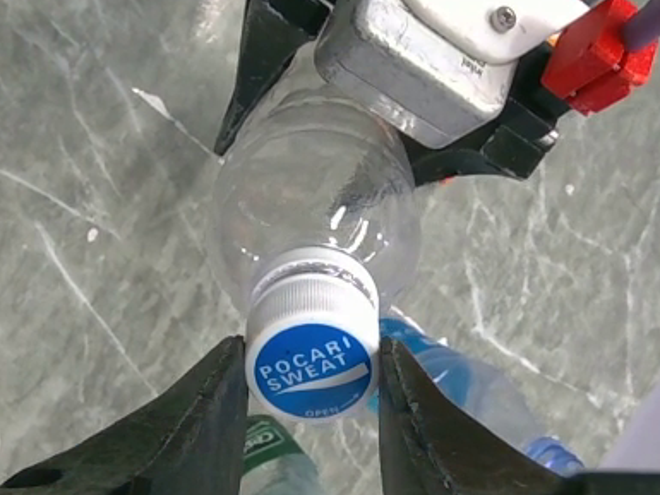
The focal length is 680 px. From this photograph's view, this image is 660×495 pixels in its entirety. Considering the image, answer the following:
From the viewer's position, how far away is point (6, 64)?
0.367 meters

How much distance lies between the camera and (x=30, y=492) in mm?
66

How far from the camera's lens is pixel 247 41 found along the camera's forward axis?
23.6 centimetres

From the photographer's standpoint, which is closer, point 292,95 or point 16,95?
point 292,95

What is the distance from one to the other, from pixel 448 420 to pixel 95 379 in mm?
377

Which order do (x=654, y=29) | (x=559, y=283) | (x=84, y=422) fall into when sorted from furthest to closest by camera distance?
(x=559, y=283) → (x=84, y=422) → (x=654, y=29)

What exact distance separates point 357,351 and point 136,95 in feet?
1.024

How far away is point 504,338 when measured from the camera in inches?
23.32

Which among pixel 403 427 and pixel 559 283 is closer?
pixel 403 427

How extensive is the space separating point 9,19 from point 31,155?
0.072m

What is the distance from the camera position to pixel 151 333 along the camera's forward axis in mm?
439

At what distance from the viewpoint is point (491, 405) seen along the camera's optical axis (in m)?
0.360

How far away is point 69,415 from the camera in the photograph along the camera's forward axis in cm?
42.5

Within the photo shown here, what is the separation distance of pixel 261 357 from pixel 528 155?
0.128 m

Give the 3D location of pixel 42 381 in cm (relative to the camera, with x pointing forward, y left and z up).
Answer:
(41.3, 17.7, -8.2)

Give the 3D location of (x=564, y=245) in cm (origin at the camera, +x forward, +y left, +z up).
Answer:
(60.2, -21.0, 0.1)

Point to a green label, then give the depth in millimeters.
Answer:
(268, 444), 415 millimeters

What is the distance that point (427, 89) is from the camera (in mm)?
153
